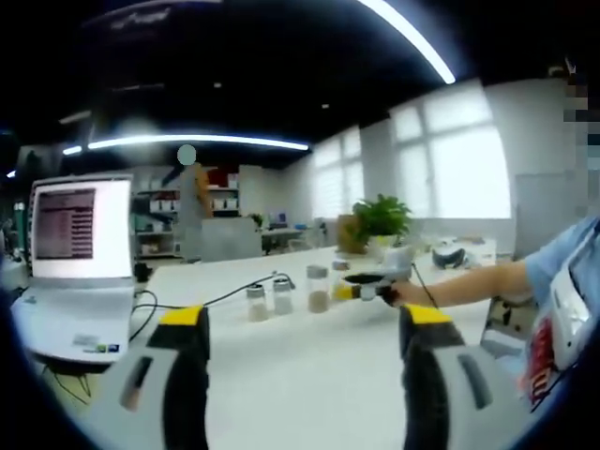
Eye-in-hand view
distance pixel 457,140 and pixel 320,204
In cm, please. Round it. roughly 316 cm
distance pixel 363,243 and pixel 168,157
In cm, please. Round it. roughly 538 cm
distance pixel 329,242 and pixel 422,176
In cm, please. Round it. roughly 226 cm
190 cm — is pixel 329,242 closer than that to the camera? no
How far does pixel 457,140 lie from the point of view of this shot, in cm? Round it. roughly 176 cm
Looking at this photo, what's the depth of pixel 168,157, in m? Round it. roughly 4.14 m
